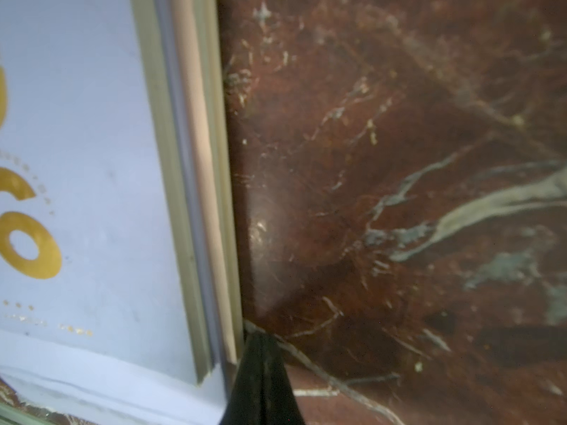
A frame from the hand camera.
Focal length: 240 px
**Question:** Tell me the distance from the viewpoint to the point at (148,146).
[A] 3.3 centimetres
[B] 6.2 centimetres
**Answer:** B

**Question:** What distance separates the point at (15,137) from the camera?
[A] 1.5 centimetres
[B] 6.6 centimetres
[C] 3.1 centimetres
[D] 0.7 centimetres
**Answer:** B

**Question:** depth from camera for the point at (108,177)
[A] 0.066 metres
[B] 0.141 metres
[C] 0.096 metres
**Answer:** A

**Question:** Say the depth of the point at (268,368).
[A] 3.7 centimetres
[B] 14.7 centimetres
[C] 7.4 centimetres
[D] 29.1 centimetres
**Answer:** C

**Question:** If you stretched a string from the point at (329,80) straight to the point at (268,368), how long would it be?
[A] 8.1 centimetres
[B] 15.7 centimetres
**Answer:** A

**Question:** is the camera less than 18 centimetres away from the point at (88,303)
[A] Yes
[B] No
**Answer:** A

